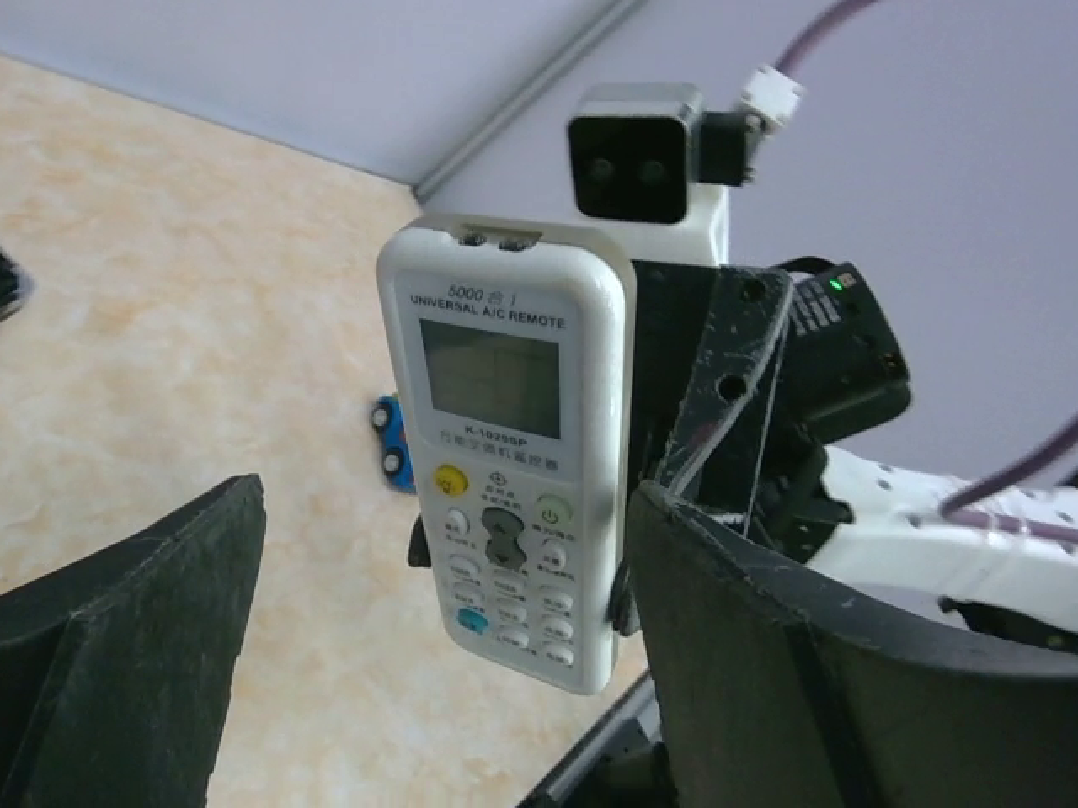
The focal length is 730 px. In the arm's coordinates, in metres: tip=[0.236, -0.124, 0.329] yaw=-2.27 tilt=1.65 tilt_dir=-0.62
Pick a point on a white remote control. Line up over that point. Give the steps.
White remote control: at (507, 293)
Going straight down, the gripper lands: left of the picture
Gap right in the picture ~ -0.022 m (as if seen from straight overhead; perspective puts the point's pixel right of the landing spot)
Gap up in the picture ~ 0.008 m
Picture right, in the arm's axes = (cos(yaw), sin(yaw)) = (cos(-2.27), sin(-2.27)) = (-0.644, -0.765)
Picture up, in the arm's axes = (-sin(yaw), cos(yaw)) = (0.765, -0.644)
Move = gap right * picture right + gap up * picture up = -0.022 * (-0.644, -0.765) + 0.008 * (0.765, -0.644) = (0.020, 0.012) m
New position = tip + move = (0.236, -0.124) + (0.020, 0.012) = (0.256, -0.112) m
Length of the move = sqrt(0.020**2 + 0.012**2) = 0.023 m
Lined up before the move (within 0.02 m)? 0.023 >= 0.02, so no
